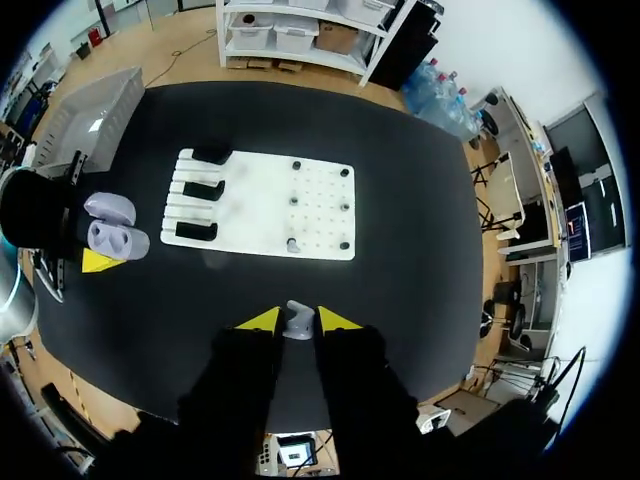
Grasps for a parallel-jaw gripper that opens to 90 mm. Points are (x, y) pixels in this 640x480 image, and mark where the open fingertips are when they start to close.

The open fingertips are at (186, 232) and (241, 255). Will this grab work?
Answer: No

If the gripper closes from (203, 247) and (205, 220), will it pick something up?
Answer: Yes

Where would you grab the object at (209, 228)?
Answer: [[198, 248], [202, 218]]

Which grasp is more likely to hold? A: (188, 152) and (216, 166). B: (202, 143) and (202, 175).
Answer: B

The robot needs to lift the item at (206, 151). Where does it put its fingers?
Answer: [[211, 177], [217, 141]]

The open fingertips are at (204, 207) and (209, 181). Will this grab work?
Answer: Yes

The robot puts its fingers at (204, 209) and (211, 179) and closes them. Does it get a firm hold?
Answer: Yes

